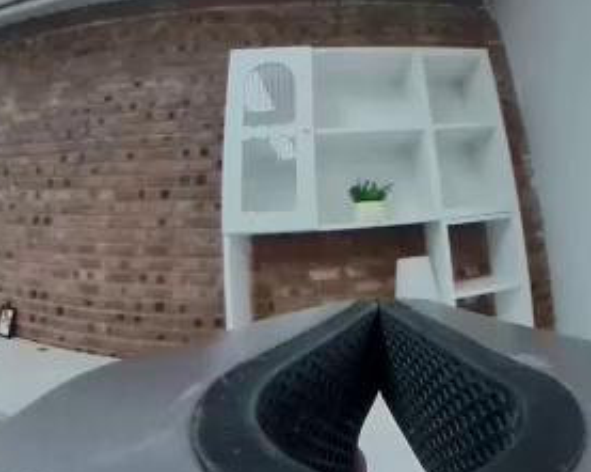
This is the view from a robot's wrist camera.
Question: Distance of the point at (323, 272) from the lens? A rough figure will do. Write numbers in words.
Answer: one hundred thirty-five centimetres

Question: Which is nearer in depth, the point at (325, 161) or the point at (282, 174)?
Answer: the point at (282, 174)

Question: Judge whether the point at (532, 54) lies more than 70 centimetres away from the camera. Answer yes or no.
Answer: yes

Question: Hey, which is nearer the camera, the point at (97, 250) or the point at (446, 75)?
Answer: the point at (446, 75)

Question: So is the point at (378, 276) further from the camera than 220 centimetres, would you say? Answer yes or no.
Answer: no

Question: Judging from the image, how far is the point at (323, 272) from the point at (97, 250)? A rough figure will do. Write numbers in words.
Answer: one hundred three centimetres

